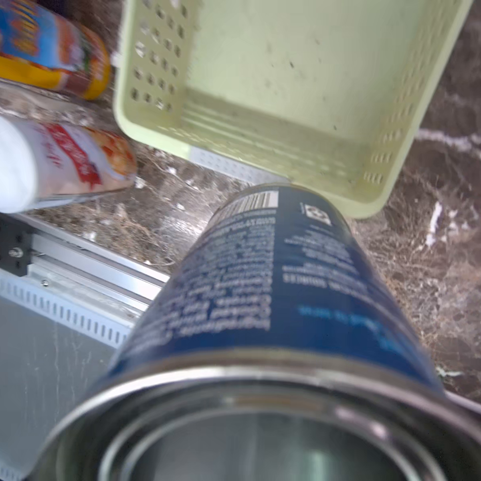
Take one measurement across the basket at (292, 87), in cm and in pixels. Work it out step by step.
True size ~ 21.7 cm
Opposite edges: (114, 108), (425, 108)
Size in the image = 425 - 114 = 311 px
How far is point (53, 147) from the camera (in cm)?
21.0
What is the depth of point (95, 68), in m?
0.265
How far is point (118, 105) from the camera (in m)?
0.202
